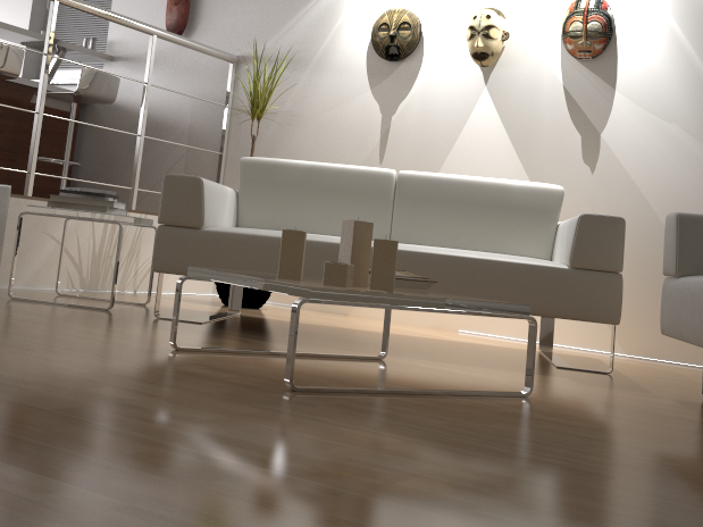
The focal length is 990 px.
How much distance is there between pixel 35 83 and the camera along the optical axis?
6317mm

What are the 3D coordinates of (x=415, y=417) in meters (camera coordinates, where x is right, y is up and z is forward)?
(0.14, -0.33, 2.28)

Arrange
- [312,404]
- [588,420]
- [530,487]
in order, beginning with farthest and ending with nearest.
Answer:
[588,420], [312,404], [530,487]

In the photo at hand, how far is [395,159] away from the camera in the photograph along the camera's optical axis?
218 inches

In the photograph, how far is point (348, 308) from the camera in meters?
5.65

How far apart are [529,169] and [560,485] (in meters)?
3.55

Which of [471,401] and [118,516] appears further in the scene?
[471,401]

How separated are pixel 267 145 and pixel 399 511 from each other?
4704 millimetres

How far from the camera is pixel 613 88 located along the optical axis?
4.94m

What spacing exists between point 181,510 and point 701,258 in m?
2.32

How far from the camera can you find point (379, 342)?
412 cm

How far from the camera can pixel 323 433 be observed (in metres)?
1.94

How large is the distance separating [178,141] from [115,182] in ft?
1.95

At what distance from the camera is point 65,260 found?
16.6 ft

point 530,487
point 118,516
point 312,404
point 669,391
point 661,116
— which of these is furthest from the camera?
point 661,116

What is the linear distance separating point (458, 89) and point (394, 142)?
47 centimetres

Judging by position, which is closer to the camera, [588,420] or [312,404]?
[312,404]

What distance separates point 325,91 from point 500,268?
7.74 feet

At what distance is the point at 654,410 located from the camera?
2.92 m

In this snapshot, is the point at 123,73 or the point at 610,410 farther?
the point at 123,73

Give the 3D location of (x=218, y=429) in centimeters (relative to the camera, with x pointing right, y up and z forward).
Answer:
(-24, -30, 185)

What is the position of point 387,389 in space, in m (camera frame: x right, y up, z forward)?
(0.09, -0.31, 2.62)

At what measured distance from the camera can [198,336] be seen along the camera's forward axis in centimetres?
349
